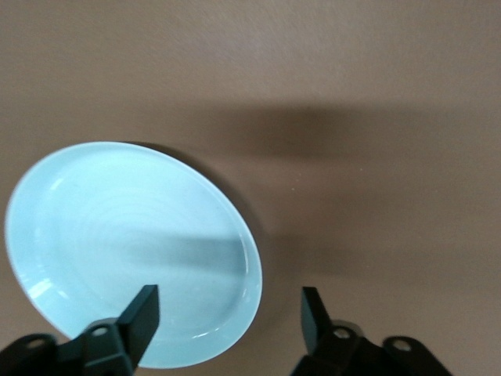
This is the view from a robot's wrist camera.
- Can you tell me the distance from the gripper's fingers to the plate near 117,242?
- 110 millimeters
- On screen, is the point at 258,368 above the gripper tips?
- no
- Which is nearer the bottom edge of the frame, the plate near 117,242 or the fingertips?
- the fingertips
